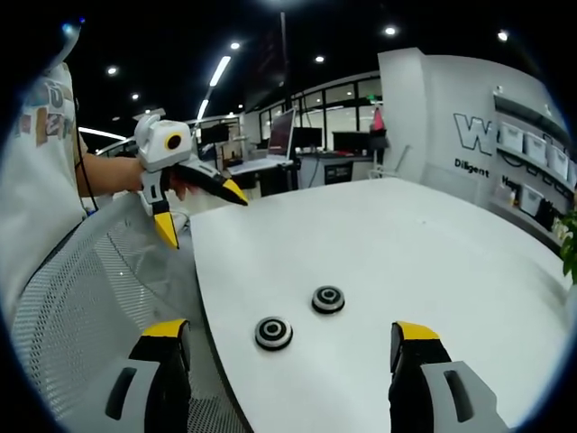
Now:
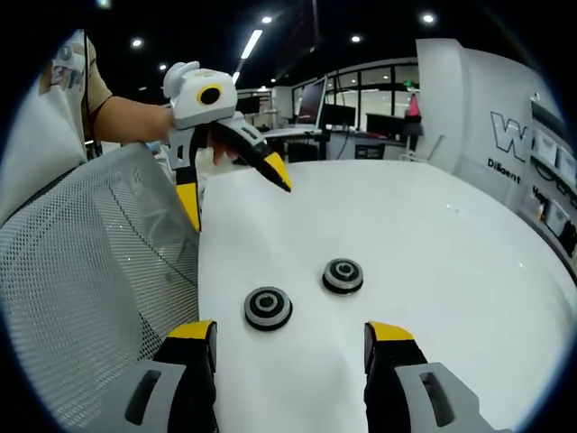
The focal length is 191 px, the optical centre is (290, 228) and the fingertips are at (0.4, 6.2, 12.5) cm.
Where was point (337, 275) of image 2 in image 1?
[323, 300]
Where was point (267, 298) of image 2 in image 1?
[272, 325]
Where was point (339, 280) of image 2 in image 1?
[325, 304]
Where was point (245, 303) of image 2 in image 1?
[255, 331]
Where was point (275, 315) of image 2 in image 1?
[281, 338]
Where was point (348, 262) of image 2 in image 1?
[331, 288]
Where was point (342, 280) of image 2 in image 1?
[327, 303]
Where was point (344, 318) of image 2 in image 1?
[335, 334]
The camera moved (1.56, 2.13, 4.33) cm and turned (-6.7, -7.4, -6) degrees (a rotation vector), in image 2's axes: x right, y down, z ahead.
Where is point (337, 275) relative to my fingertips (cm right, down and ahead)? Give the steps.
Match in image 1: (323, 300)
Lens distortion: small
With the camera's turn undone = (323, 300) rotated by (6.7, 7.4, 6) degrees = (341, 281)
Shift in y = 281 - 275 = 6 px, too small to triangulate
Estimated depth: about 18.7 cm
Right of the camera: about 4.8 cm
Down from the camera: about 4.8 cm
Offset = (right, down, depth) - fingertips = (4.8, 4.8, 18.7) - (0.4, 6.2, 12.5) = (4.4, -1.4, 6.2) cm
Between the fingers? no
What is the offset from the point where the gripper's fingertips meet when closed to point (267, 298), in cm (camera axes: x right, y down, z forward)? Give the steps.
Match in image 1: (272, 325)
Lens distortion: too large to triangulate
Estimated depth: about 16.4 cm
Right of the camera: about -2.1 cm
Down from the camera: about 6.3 cm
Offset = (right, down, depth) - fingertips = (-2.1, 6.3, 16.4) - (0.4, 6.2, 12.5) = (-2.5, 0.1, 3.9) cm
Between the fingers? no
